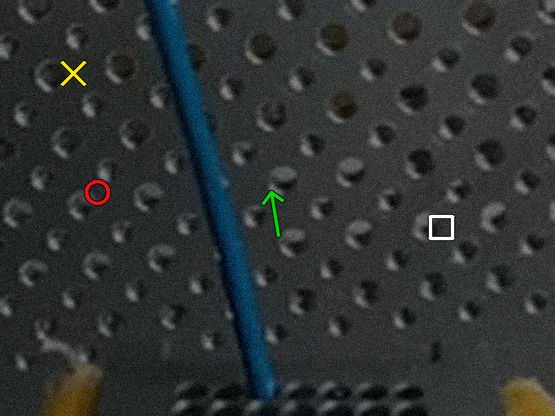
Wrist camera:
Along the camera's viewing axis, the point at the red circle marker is 0.35 m out.
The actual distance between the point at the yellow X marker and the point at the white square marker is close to 0.12 m.
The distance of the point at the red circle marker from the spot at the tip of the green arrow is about 0.05 m.
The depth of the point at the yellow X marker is 0.34 m.
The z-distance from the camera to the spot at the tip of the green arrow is 0.35 m.
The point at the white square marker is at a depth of 0.35 m.
